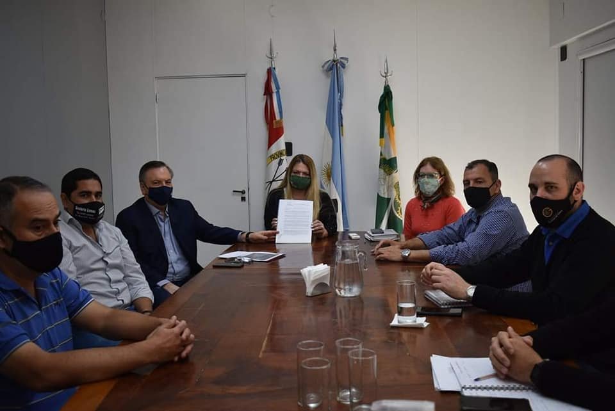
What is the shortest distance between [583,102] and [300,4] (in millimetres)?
2866

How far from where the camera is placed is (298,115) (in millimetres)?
5586

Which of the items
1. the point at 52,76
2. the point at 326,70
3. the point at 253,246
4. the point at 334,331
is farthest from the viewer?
the point at 326,70

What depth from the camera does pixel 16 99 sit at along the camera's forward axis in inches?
150

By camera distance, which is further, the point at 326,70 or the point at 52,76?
the point at 326,70

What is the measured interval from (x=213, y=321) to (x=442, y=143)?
416 centimetres

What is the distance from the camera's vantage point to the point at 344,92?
5531 mm

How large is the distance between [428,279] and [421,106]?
3.67 meters

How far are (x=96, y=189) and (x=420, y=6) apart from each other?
3.99m

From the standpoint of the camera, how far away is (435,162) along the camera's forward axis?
4016 mm

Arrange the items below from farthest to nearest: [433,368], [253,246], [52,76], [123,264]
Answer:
[52,76] > [253,246] > [123,264] > [433,368]

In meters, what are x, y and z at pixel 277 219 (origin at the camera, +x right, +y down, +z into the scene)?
(-0.22, 0.11, 3.92)

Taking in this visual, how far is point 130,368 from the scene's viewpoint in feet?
4.74

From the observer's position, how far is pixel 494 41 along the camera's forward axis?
5.41m

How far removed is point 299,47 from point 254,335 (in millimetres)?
4282

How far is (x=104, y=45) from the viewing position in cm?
562

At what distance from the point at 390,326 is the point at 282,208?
6.83 ft

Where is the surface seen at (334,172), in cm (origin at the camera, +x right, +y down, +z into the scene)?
(28, -33, 542)

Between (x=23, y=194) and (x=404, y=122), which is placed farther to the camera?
(x=404, y=122)

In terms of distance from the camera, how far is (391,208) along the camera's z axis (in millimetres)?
5430

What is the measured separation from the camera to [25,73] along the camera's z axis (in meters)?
3.95

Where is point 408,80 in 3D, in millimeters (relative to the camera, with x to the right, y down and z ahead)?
(1035, -1284, 5484)

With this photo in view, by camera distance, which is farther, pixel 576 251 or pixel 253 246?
pixel 253 246
